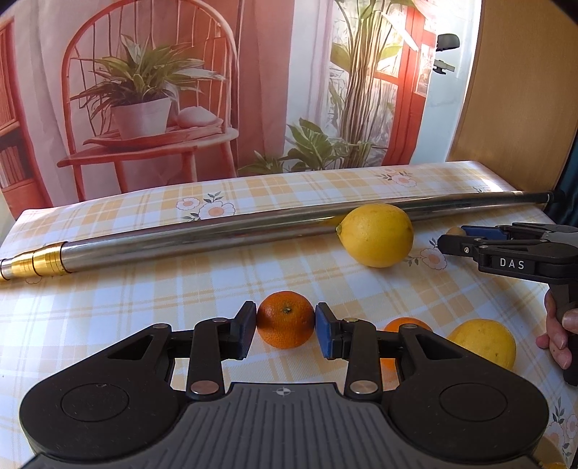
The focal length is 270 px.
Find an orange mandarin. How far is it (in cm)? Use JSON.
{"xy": [285, 319], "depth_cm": 13.9}
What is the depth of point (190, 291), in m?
0.20
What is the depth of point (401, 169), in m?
0.40
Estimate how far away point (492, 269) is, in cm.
16.0
